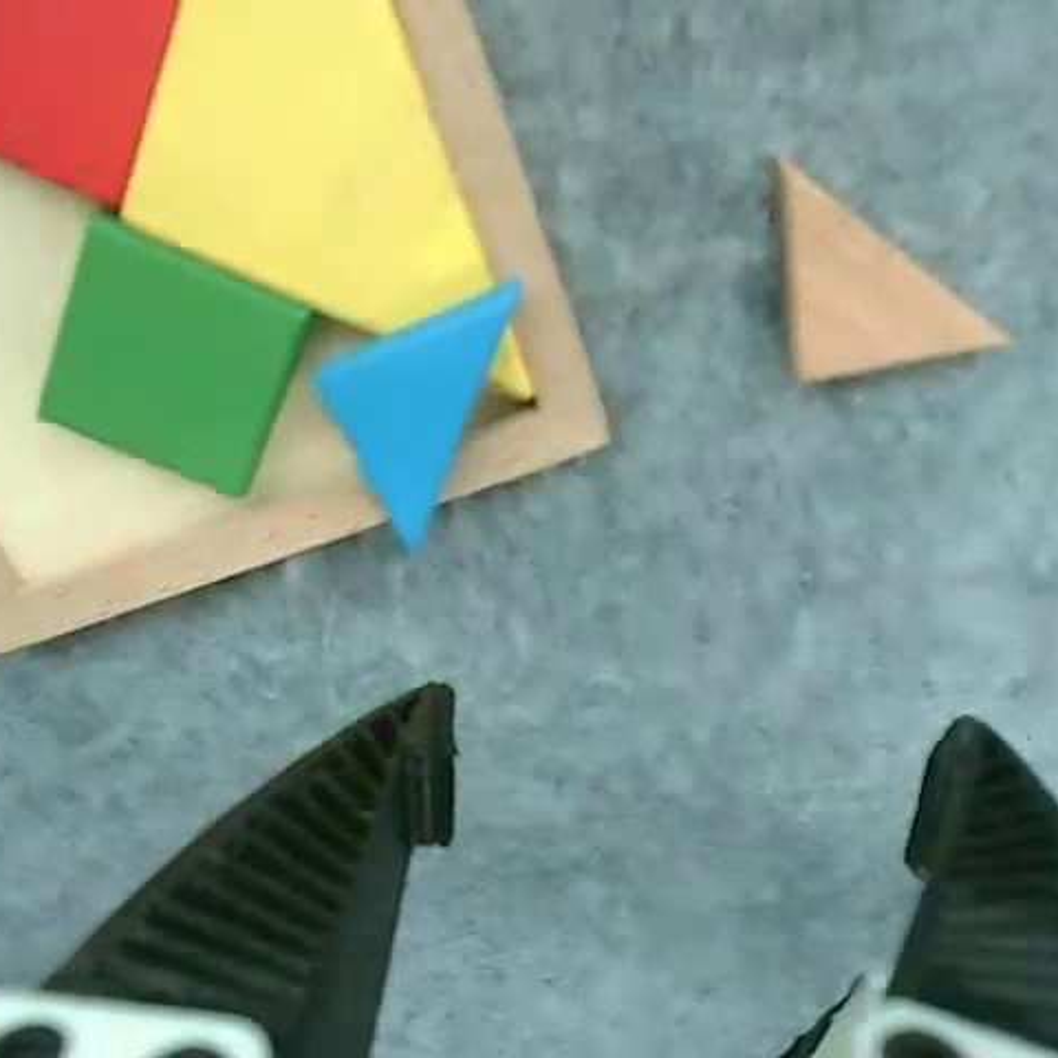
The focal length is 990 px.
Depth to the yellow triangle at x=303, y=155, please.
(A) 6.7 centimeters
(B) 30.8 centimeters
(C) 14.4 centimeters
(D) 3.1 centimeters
C
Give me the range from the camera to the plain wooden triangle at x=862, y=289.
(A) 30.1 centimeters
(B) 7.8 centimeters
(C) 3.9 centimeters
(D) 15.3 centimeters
D
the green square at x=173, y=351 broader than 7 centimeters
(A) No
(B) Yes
A
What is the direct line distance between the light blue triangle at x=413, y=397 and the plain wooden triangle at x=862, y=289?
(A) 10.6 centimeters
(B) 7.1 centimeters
B
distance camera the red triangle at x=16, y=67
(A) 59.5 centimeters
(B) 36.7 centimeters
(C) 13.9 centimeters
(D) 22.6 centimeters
C
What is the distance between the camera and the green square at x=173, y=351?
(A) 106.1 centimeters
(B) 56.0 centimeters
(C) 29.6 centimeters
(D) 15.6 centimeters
D
